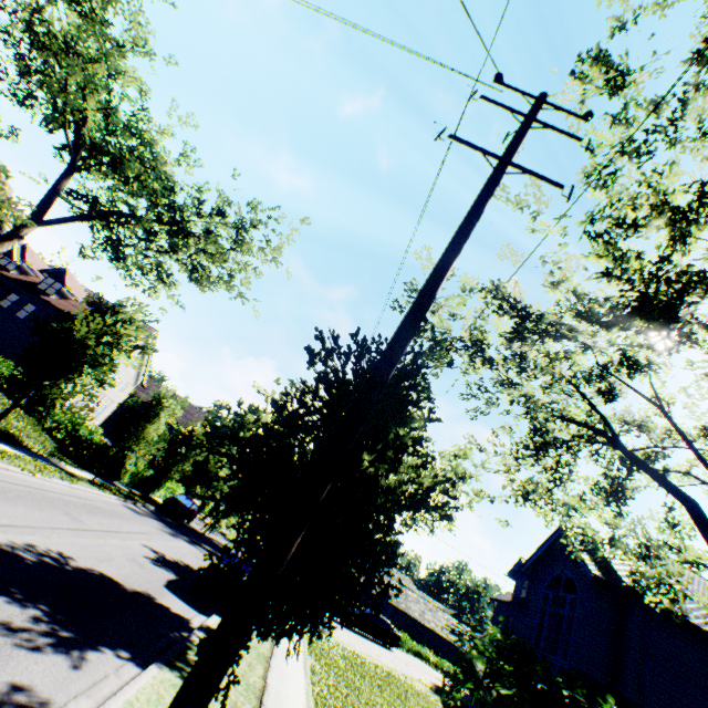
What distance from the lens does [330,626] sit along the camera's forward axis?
15.4 ft

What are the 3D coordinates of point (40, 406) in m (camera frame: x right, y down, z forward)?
(-11.79, 1.97, 13.30)

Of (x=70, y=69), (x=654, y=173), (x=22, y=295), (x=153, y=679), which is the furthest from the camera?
(x=22, y=295)

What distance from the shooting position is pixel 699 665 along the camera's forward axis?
13008 mm

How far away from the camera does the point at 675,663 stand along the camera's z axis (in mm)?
12930

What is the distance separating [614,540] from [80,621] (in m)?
12.1

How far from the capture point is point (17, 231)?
50.3 feet

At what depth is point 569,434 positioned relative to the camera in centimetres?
1241

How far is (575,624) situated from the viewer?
14180mm

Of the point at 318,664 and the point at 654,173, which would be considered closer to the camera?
the point at 654,173

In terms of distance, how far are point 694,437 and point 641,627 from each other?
912 cm

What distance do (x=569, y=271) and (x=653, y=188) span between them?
2.54 meters

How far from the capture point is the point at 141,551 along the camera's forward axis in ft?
42.1

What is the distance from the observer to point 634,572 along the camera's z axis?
9258mm

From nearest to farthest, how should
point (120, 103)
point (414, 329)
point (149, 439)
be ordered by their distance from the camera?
point (414, 329), point (120, 103), point (149, 439)

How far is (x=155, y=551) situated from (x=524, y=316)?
52.4ft

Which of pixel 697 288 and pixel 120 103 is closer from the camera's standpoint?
pixel 697 288

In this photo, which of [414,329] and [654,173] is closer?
[414,329]

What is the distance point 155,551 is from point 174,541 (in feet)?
15.9

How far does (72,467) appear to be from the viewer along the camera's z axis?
19.8 m

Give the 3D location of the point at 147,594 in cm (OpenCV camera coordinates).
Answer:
(-548, 639, 941)

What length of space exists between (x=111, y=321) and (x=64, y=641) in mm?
11810

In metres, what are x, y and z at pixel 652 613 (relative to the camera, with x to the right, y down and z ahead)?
(11.46, 9.97, 13.60)
